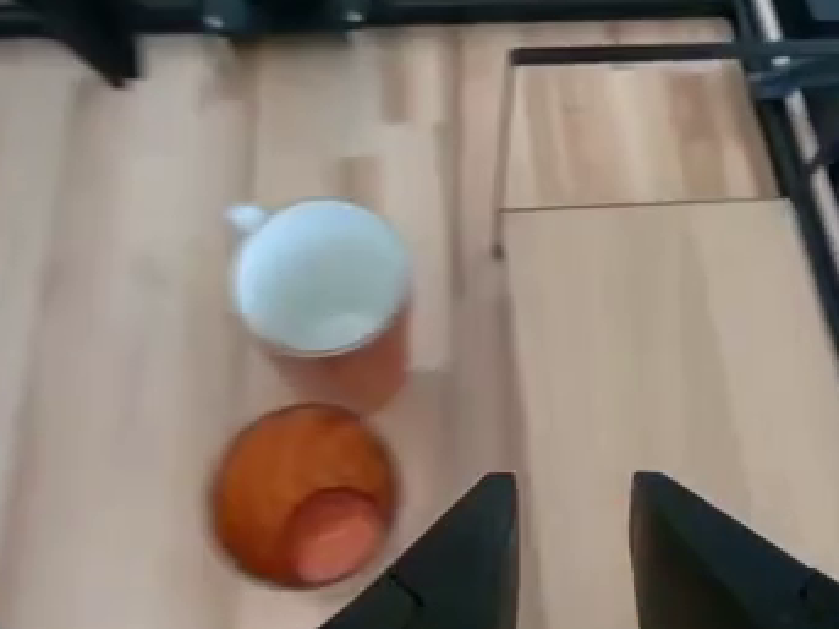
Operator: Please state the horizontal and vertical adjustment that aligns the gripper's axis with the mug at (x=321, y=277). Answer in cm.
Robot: 10.9 cm left / 4.5 cm down
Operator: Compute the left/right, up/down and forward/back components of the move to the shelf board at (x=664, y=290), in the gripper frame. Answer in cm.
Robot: 8.6 cm right / 7.5 cm down / 39.5 cm forward
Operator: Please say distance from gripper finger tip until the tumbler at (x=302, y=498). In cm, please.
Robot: 35.9 cm
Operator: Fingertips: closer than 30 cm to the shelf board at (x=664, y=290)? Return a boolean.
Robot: False
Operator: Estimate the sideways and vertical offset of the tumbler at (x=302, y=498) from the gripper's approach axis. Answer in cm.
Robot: 12.6 cm left / 16.6 cm down
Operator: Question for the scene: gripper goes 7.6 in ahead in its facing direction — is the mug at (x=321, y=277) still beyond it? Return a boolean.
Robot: True
